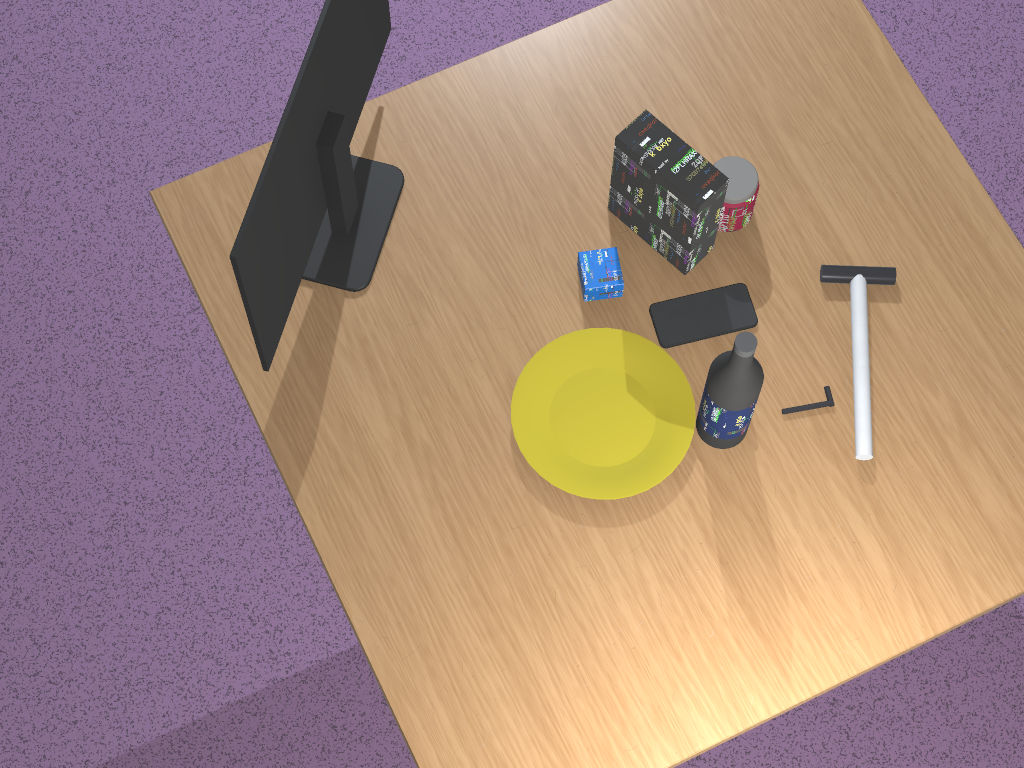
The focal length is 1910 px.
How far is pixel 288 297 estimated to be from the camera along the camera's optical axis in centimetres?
273.3

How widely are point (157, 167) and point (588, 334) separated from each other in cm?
130.8

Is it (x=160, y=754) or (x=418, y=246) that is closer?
(x=418, y=246)

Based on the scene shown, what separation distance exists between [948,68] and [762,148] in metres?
1.074

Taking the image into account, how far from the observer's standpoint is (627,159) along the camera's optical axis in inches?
108.08

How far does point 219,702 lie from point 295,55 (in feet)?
4.371

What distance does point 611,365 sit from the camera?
282.2 cm

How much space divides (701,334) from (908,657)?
0.910 metres

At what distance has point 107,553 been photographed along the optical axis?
3.481 m

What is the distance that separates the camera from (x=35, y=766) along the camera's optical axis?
3.333 m

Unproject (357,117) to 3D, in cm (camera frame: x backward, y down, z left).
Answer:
(-287.4, -40.0, 23.2)

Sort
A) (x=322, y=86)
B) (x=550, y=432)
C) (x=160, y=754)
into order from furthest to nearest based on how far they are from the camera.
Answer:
1. (x=160, y=754)
2. (x=550, y=432)
3. (x=322, y=86)

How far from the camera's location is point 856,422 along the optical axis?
9.103ft

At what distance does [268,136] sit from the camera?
12.509ft

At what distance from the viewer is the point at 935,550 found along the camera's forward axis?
2.721 meters

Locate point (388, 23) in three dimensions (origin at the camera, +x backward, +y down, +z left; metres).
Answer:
(-2.918, -0.550, 0.188)
